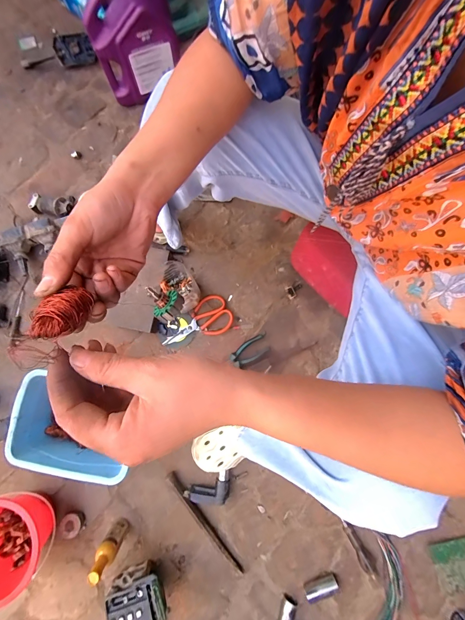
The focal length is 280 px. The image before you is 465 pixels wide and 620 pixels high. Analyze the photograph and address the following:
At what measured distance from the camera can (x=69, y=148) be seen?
792 millimetres

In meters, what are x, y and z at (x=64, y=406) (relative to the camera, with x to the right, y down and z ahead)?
(-0.105, 0.058, 0.178)

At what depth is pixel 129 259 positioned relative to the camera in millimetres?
261

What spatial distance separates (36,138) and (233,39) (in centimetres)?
84.8

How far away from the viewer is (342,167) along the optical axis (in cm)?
32.6

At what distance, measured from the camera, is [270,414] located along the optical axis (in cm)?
20.7

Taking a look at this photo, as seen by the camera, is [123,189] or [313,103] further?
[313,103]

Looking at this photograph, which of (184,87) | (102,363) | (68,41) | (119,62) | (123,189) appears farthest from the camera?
(68,41)

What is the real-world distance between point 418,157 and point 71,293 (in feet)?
0.975

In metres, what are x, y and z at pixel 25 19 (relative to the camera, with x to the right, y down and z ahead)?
(-0.685, -0.963, 0.798)

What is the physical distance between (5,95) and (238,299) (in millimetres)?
977

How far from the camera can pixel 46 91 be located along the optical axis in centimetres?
80.0

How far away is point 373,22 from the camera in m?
0.193

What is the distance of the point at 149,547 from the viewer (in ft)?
2.370

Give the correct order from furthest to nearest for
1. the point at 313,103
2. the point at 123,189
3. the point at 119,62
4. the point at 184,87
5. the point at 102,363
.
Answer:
the point at 119,62, the point at 313,103, the point at 184,87, the point at 123,189, the point at 102,363

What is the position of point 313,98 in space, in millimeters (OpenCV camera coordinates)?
(96, -253, 313)

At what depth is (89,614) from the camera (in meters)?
0.700

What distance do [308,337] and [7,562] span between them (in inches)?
33.28

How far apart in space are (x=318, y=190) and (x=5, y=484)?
3.170ft

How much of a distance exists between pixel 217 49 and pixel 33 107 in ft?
2.937

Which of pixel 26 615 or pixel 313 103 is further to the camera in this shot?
pixel 26 615

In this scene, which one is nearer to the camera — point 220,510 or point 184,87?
point 184,87

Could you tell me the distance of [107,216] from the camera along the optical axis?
0.216m
